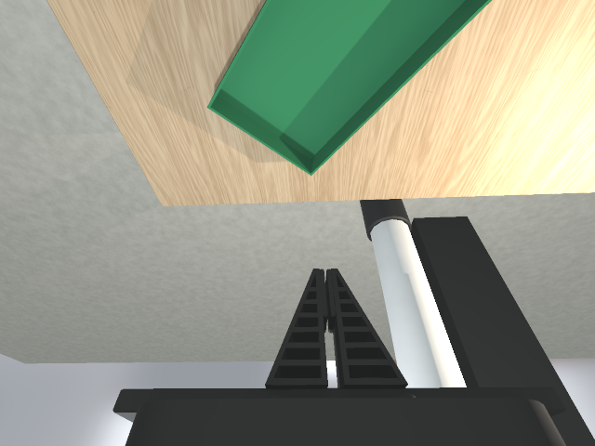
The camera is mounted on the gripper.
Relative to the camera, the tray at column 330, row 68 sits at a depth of 0.36 metres.
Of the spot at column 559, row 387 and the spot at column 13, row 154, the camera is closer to the spot at column 559, row 387.
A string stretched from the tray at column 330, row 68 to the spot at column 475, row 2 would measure 0.16 metres.
